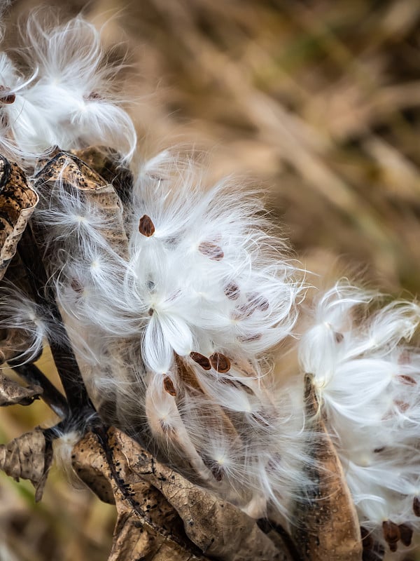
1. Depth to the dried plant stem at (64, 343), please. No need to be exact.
Maybe 29 centimetres.
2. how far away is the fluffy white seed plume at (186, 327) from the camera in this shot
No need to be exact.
The fluffy white seed plume at (186, 327) sits about 29 centimetres away.
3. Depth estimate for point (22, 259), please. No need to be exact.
The camera is 28 centimetres from point (22, 259).
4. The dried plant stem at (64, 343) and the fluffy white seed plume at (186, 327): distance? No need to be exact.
The distance is about 4 centimetres.
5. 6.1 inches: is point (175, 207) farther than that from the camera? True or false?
true
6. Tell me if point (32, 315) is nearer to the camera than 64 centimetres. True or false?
true
